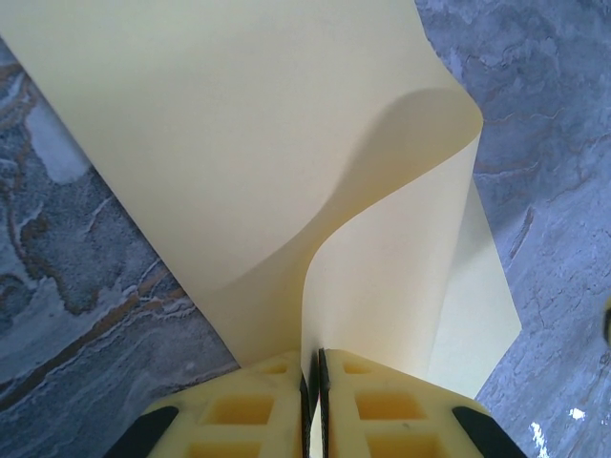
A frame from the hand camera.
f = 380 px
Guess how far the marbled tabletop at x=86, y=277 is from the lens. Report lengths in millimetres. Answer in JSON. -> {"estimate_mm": 68}
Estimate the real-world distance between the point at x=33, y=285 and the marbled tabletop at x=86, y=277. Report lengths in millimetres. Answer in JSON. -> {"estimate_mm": 8}
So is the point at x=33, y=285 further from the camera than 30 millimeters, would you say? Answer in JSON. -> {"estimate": true}
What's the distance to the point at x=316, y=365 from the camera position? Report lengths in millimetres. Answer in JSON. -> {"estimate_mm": 95}
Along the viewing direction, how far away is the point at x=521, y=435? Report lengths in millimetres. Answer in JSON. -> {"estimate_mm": 161}
